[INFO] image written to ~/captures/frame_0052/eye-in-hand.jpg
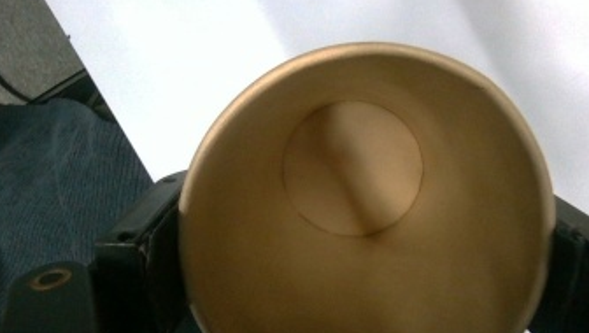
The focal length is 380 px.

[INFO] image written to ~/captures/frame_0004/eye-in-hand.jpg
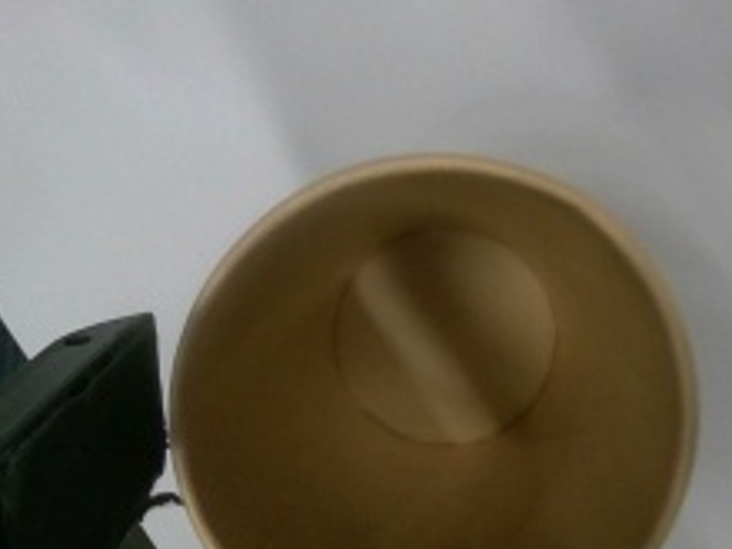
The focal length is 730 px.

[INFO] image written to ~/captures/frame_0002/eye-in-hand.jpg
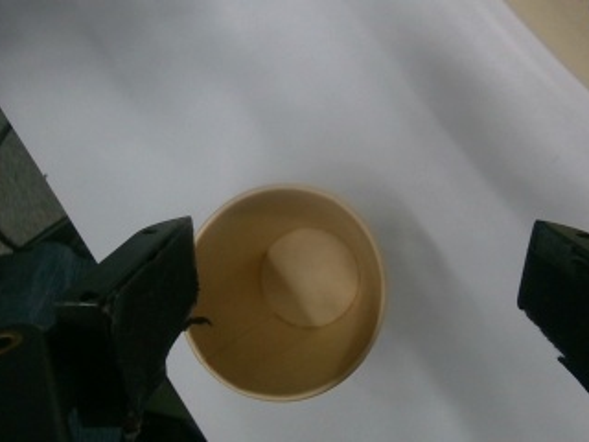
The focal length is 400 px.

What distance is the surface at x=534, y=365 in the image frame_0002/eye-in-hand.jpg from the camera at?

Approximately 7.7 inches.

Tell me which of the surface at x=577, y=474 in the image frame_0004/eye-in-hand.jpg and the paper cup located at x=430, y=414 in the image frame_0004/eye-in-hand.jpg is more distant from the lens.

The paper cup located at x=430, y=414 in the image frame_0004/eye-in-hand.jpg sits farther back.

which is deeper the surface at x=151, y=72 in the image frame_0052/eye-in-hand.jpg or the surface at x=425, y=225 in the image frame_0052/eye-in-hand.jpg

the surface at x=151, y=72 in the image frame_0052/eye-in-hand.jpg

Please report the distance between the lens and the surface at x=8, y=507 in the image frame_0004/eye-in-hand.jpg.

Roughly 2.4 inches.

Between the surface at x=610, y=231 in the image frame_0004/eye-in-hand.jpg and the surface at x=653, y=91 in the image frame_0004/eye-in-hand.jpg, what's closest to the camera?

The surface at x=610, y=231 in the image frame_0004/eye-in-hand.jpg, by the look of it.

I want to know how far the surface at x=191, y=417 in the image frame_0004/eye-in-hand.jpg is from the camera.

That's 3.5 inches.

